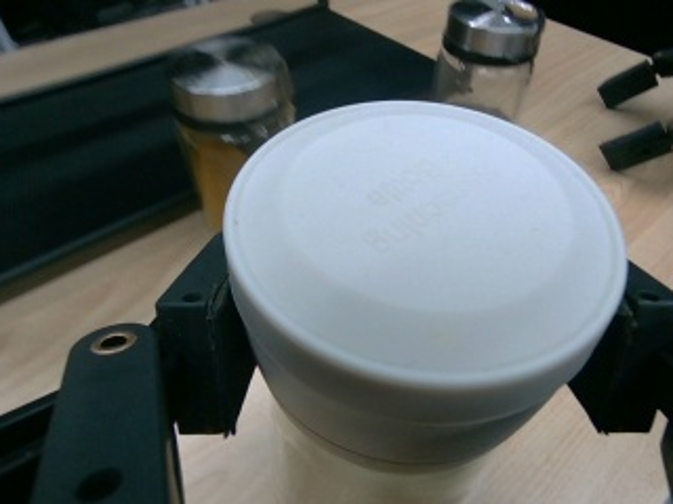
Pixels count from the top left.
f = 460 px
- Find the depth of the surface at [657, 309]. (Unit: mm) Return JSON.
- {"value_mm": 71}
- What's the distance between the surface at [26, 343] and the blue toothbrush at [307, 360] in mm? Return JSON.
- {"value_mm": null}
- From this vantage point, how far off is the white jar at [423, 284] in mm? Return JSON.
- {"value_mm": 64}
